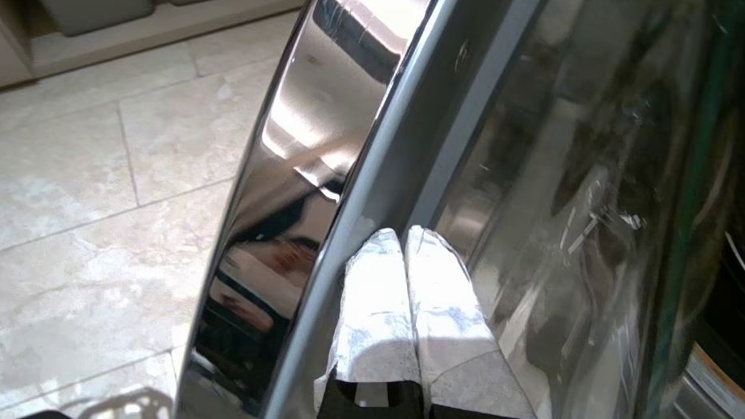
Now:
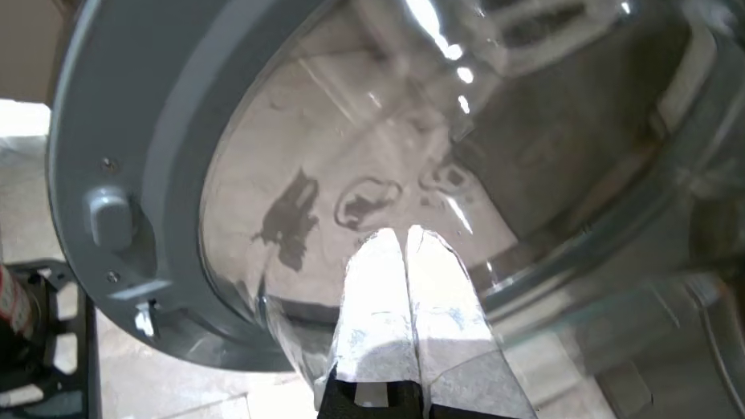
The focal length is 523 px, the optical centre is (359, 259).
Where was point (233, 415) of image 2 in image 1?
[158, 370]
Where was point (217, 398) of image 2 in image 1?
[142, 355]
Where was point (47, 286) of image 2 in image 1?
out of view
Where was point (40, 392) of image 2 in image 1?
out of view
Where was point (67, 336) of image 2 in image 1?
out of view
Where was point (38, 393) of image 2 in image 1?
out of view
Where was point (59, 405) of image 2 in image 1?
out of view
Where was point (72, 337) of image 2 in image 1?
out of view
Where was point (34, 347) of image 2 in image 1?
out of view
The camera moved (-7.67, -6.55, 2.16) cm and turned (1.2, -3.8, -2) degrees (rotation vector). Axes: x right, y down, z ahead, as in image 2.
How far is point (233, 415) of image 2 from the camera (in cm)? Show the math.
Same point in image 1: (158, 370)
Lens distortion: small
With the camera's turn undone = (158, 370) rotated by (-1.2, 3.8, 2) degrees = (192, 372)
Disparity in y = 372 - 415 = -43 px
Pixels from centre = 372 - 259 = 113 px
Depth = (focal length * move down - pixels from centre * move ahead) / disparity = (523 * (-6.55) - 113 * 2.16) / (-43) = (-3425.65 - 244.08) / (-43) = -3669.73 / (-43) = 85.3 cm
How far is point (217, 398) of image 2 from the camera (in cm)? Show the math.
Same point in image 1: (142, 355)
Lens distortion: small
With the camera's turn undone = (142, 355) rotated by (-1.2, 3.8, 2) degrees = (178, 357)
Disparity in y = 357 - 398 = -41 px
Pixels from centre = 357 - 259 = 98 px
Depth = (focal length * move down - pixels from centre * move ahead) / disparity = (523 * (-6.55) - 98 * 2.16) / (-41) = (-3425.65 - 211.68) / (-41) = -3637.33 / (-41) = 88.7 cm
